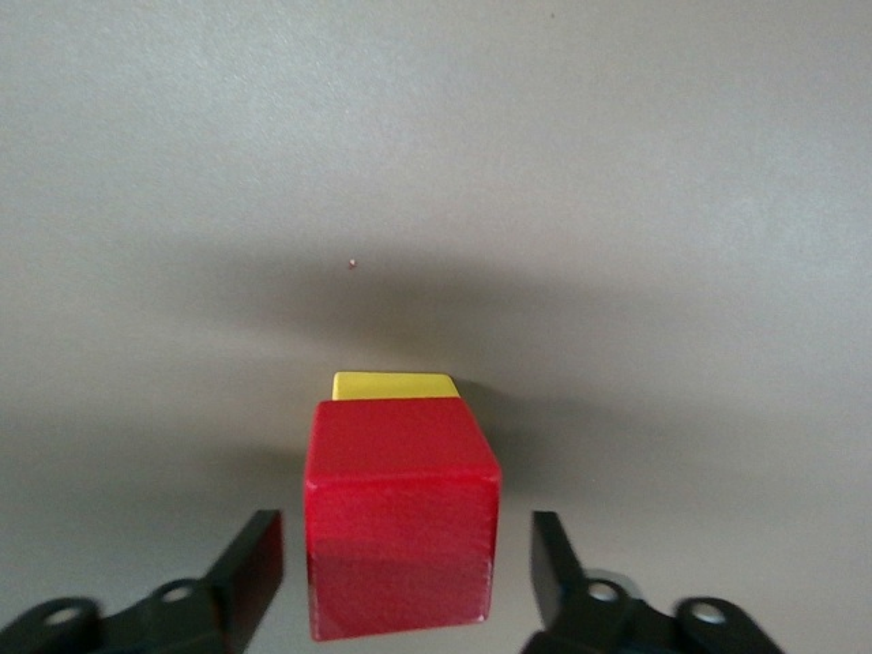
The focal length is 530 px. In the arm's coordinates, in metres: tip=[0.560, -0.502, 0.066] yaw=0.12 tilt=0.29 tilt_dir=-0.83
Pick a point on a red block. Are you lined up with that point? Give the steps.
Red block: at (401, 470)
Going straight down, the gripper lands at: (407, 532)
Gap right in the picture ≈ -0.001 m
Gap up in the picture ≈ 0.029 m
Picture right, in the arm's axes = (cos(yaw), sin(yaw)) = (cos(0.12), sin(0.12)) = (0.993, 0.120)
Picture up, in the arm's axes = (-sin(yaw), cos(yaw)) = (-0.120, 0.993)
Move = gap right * picture right + gap up * picture up = -0.001 * (0.993, 0.120) + 0.029 * (-0.120, 0.993) = (-0.004, 0.029) m
Target = tip + move = (0.560, -0.502) + (-0.004, 0.029) = (0.556, -0.473) m
Distance to move = sqrt((-0.004)^2 + 0.029^2) = 0.029 m
Lined up (within 0.02 m)? 0.029 >= 0.02, so no
